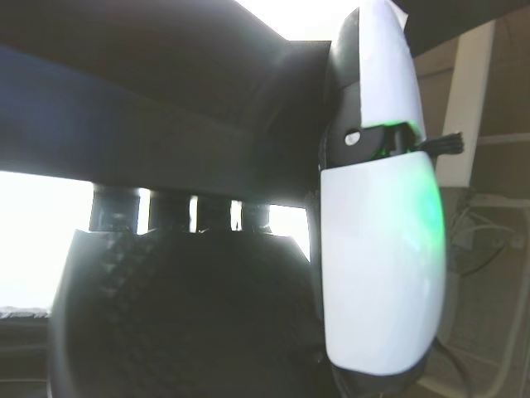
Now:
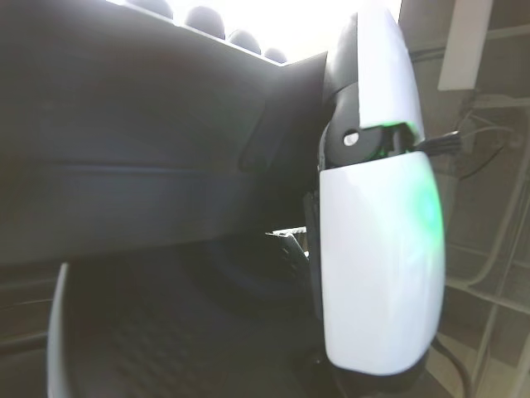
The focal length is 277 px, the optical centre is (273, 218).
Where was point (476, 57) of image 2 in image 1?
[469, 158]
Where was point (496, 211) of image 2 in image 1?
[504, 314]
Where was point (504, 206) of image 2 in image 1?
[512, 309]
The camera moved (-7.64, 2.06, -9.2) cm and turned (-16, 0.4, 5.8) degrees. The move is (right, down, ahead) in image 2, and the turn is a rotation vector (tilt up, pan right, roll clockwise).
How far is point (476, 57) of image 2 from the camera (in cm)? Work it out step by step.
Match in image 1: (469, 158)
Lens distortion: too large to triangulate
Estimated depth: about 157.4 cm
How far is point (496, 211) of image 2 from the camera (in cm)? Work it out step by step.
Match in image 1: (504, 314)
Lens distortion: too large to triangulate
Estimated depth: about 204.5 cm
